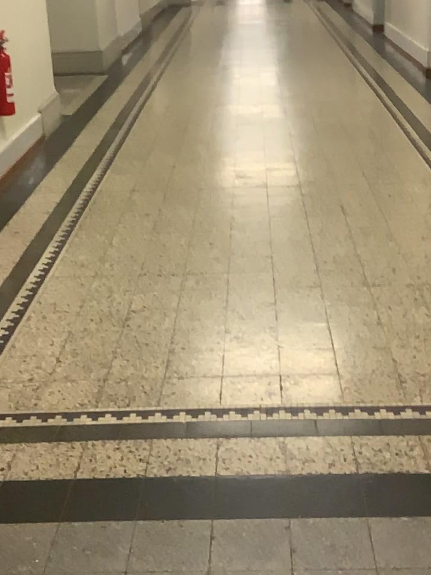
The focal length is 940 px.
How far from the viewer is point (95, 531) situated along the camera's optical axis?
99.4 inches

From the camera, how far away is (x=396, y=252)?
439cm

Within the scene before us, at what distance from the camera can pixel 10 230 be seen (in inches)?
192

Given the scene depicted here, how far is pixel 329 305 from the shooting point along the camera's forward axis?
3843 mm

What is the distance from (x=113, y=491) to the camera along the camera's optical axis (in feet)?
8.82

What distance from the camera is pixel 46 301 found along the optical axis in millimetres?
3981

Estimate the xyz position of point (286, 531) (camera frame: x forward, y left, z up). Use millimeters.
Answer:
(2491, -180, -620)

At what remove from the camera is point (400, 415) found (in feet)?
9.86

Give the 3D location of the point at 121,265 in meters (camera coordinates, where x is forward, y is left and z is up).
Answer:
(4.35, 0.43, 0.10)

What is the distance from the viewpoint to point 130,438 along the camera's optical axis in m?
2.95

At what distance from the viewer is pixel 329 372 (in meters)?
3.31
